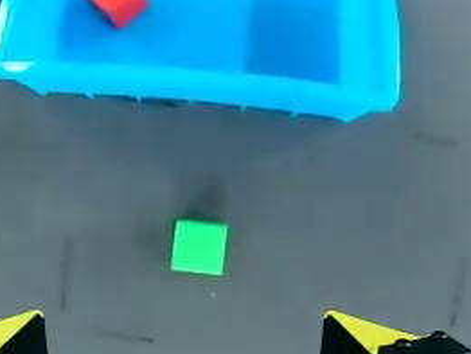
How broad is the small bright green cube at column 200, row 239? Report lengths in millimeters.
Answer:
30mm.
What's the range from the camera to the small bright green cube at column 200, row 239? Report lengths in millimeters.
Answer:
219mm.
